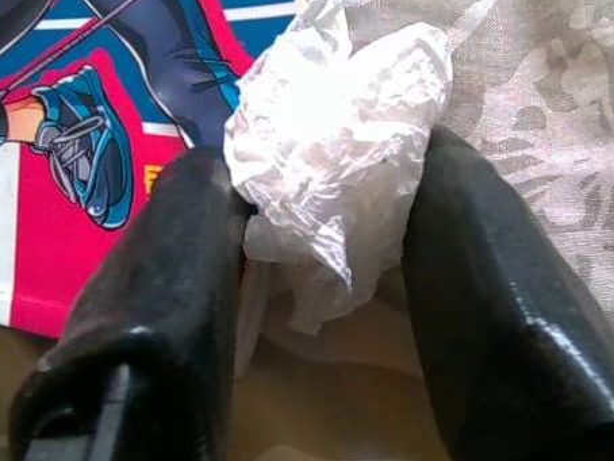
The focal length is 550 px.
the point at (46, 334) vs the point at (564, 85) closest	The point at (564, 85).
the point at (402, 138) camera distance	7.9 centimetres.
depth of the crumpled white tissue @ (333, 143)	7.7 centimetres.
